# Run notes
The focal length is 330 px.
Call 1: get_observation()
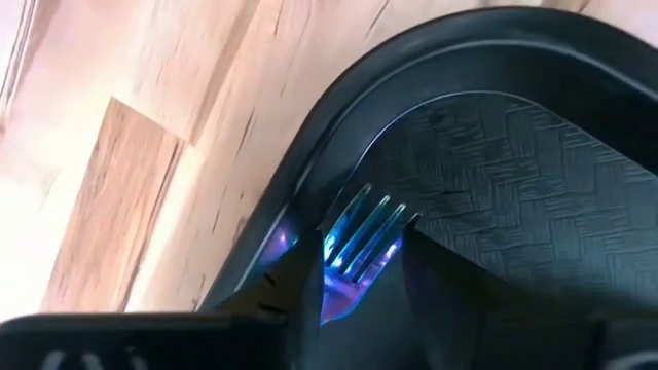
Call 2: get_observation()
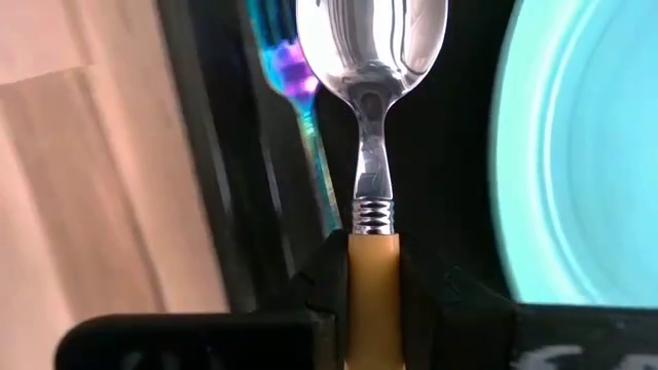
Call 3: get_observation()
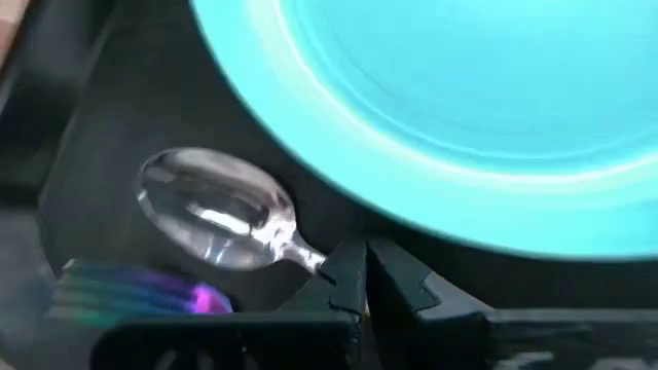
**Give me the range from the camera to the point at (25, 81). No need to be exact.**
0.15 meters

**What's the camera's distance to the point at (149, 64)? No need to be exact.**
0.15 meters

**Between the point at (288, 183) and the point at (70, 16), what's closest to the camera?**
The point at (288, 183)

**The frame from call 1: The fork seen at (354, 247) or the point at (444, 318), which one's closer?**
The point at (444, 318)

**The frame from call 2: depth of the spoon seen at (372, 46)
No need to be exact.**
0.09 meters

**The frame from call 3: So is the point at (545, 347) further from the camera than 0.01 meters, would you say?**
Yes

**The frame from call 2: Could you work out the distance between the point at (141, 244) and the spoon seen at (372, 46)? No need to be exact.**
0.12 meters

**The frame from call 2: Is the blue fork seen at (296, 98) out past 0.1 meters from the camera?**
Yes

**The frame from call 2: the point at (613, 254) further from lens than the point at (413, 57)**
Yes

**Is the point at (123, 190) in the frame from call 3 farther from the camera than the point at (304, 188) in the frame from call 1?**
Yes

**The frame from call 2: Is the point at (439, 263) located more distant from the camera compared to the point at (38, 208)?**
No

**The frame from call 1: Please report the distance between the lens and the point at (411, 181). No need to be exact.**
0.12 meters

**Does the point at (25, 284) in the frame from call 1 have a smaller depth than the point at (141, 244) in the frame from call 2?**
No

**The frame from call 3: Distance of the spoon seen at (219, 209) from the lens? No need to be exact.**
0.13 meters

